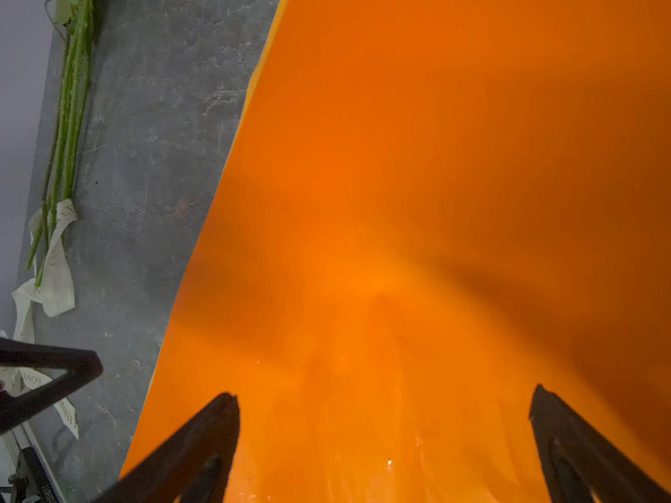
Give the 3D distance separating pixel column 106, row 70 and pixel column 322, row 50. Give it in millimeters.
Close to 328 mm.
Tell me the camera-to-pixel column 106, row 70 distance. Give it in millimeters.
381 mm.
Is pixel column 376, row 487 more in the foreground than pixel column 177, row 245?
Yes.
